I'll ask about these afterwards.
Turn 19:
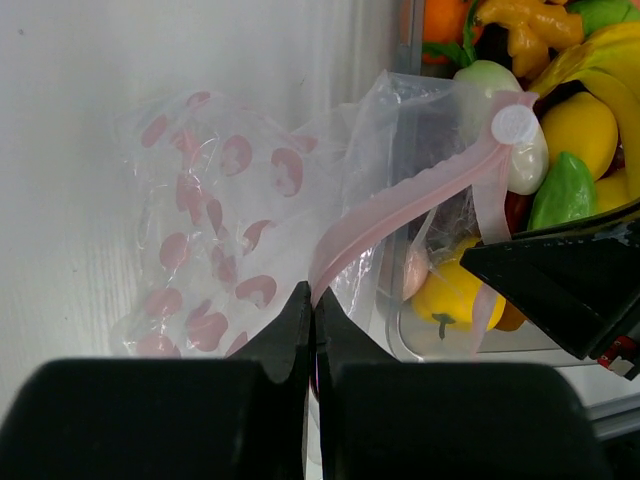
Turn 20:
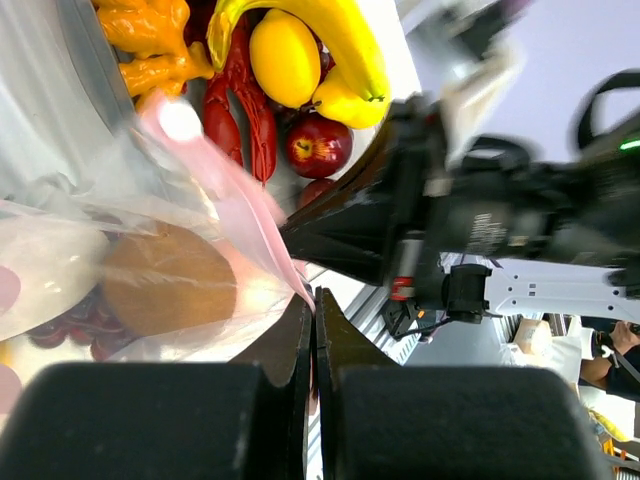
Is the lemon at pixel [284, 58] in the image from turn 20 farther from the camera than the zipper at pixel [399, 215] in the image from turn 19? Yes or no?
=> Yes.
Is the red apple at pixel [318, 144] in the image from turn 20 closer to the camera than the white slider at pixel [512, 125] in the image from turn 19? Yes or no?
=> No.
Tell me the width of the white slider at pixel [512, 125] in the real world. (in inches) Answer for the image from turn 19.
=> 0.6 in.
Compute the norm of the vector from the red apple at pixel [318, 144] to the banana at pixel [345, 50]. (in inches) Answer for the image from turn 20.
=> 4.2 in.
